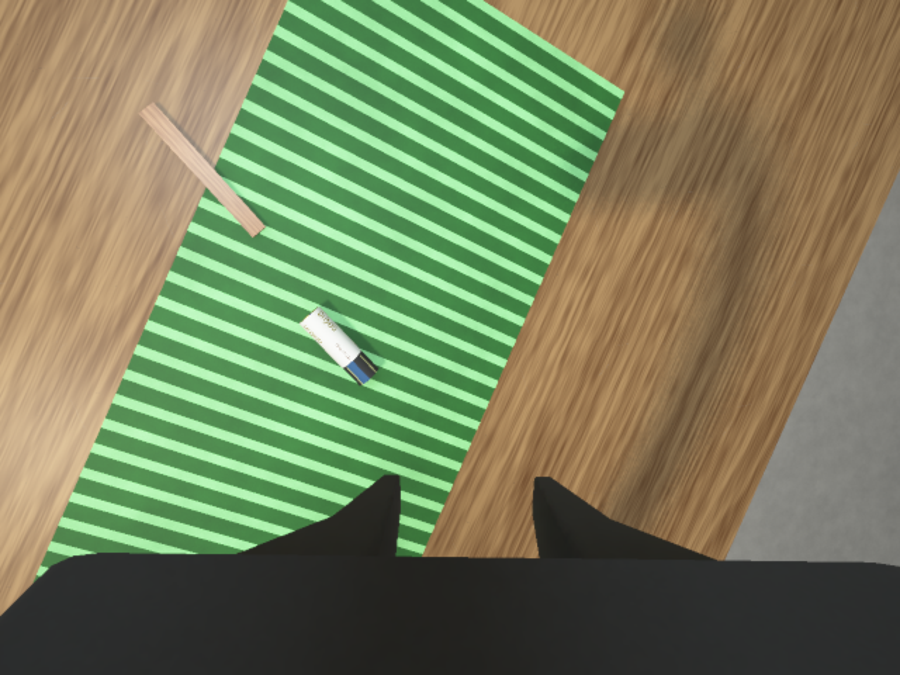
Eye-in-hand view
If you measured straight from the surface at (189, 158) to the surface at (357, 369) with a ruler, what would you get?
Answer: 20.1 cm
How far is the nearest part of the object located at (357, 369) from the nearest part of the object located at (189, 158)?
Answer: 7.2 cm
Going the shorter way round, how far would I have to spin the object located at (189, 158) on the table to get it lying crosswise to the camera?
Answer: 50°
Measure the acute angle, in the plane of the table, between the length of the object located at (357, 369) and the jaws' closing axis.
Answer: 48°
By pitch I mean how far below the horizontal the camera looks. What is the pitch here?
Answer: 74°
